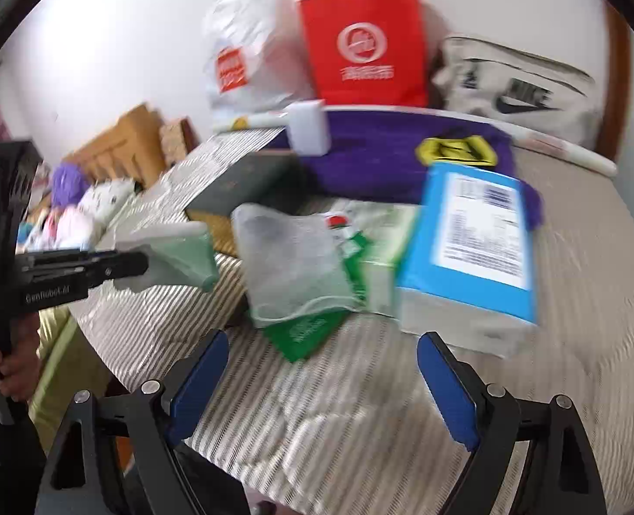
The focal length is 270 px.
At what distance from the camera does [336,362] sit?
0.598 feet

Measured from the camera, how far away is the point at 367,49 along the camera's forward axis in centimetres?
38.4

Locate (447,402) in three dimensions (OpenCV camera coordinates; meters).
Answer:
(0.046, 0.051, 0.076)

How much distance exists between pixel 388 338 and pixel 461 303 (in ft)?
0.23

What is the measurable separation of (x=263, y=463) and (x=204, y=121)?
3.100 ft

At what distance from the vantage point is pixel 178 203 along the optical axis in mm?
387

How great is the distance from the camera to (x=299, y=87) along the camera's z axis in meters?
0.49

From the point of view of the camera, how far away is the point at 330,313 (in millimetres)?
201

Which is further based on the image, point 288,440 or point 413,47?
point 413,47

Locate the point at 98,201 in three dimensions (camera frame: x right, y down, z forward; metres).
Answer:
(-1.112, -0.286, 1.006)

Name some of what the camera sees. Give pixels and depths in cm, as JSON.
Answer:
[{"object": "red bag", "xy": [365, 47], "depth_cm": 38.2}, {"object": "green packet", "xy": [304, 335], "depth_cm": 19.0}, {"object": "blue box", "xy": [474, 243], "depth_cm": 15.3}, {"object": "dark box", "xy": [243, 182], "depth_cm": 25.2}, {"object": "purple cloth", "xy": [383, 156], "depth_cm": 34.7}]

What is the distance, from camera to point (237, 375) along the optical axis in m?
0.19

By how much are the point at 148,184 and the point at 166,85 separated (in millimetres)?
455

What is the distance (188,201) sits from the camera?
0.39m

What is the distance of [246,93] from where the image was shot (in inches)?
18.82

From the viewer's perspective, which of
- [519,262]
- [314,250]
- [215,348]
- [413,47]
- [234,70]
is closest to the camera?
[215,348]

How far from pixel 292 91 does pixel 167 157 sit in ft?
2.17

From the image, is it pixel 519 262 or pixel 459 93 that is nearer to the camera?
pixel 519 262
